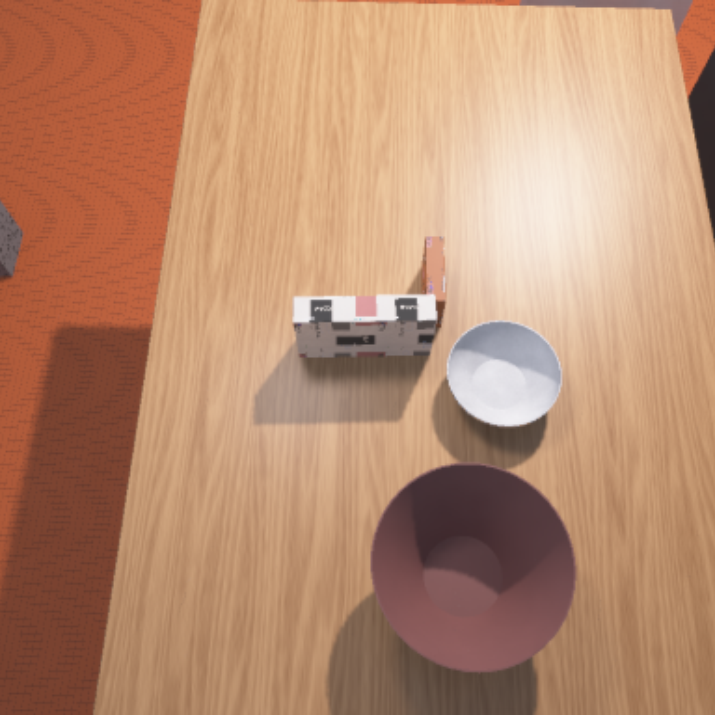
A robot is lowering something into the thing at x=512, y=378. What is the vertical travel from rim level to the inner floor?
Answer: 4.3 cm
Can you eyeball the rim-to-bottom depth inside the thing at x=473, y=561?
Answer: 10.0 cm
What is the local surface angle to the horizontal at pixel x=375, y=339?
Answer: 90°
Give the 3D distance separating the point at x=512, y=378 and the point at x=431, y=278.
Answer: 17.9 cm
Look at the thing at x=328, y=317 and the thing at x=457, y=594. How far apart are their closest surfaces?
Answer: 18.8 cm
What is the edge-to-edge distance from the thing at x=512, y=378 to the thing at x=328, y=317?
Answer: 2.7 cm
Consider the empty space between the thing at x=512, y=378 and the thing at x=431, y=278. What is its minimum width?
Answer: 4.1 cm
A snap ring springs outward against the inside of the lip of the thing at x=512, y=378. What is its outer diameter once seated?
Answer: 14.8 cm
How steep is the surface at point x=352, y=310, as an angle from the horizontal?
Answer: 0°
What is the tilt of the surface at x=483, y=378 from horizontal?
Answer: 2°
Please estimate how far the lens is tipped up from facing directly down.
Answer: 24°
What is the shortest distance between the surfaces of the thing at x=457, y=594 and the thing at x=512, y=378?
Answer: 9.3 cm
